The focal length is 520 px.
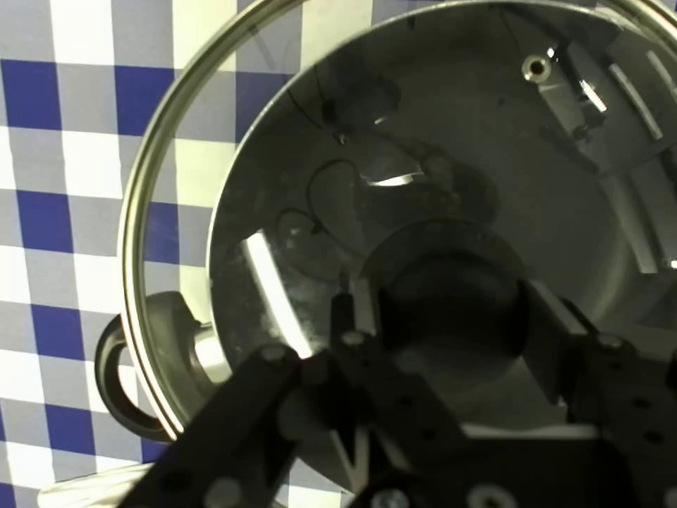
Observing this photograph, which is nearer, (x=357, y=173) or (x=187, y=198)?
(x=357, y=173)

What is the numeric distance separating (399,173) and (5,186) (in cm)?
31.1

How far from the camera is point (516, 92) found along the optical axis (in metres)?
0.189

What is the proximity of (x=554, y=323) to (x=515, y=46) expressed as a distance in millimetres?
105

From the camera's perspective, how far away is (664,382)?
11.8 cm

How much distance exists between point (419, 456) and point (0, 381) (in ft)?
1.466

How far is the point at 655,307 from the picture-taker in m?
0.197

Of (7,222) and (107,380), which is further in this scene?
(7,222)

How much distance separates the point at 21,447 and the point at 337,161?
0.405 m

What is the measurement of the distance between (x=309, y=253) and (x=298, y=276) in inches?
0.40

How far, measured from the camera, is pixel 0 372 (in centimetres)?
41.9

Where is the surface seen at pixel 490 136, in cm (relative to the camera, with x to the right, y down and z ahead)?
(5.7, -4.4, 19.3)

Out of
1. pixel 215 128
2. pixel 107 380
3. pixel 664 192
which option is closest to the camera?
pixel 664 192

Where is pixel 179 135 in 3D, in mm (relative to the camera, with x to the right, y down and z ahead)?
(-103, -76, 337)

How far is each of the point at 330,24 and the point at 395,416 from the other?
0.268m

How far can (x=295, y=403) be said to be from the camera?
0.113m

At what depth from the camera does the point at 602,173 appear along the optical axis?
19.2 cm

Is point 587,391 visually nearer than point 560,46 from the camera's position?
Yes

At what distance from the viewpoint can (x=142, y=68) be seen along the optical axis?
330mm

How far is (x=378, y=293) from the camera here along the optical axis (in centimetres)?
16.0

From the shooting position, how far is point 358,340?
12.4cm

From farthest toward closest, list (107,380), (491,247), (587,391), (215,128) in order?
(215,128) → (107,380) → (491,247) → (587,391)

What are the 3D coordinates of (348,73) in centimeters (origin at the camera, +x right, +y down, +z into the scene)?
(0.4, -6.7, 19.3)
